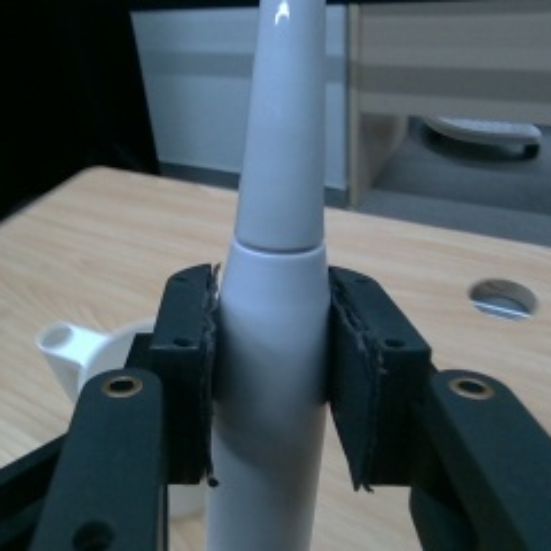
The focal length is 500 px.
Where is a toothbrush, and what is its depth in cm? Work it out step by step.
Position in the image: (269, 375)
Endpoints: (226, 273), (327, 278)
Apparent size = √((327 − 226)² + (278 − 273)²) = 101 px
Real size ≈ 1.8 cm
Depth = focal length × real size ÷ apparent size = 500 × 1.8 ÷ 101 = 8.9 cm
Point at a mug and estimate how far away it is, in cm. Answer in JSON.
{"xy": [83, 352], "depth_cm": 27.7}
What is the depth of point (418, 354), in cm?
7.2
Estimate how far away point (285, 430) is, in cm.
9.3
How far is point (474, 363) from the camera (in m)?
0.353
